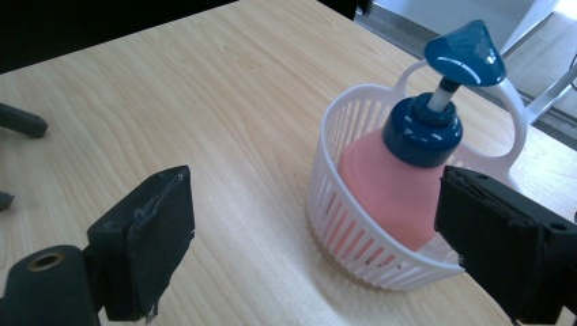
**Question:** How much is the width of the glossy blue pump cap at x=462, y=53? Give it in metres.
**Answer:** About 0.026 m.

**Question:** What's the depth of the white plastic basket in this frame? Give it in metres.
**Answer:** Depth: 0.173 m.

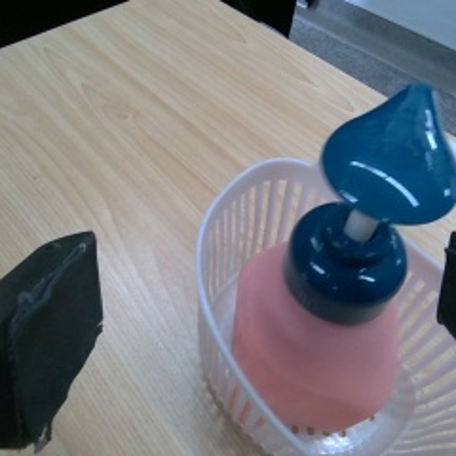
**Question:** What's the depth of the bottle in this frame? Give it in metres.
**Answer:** Depth: 0.135 m.

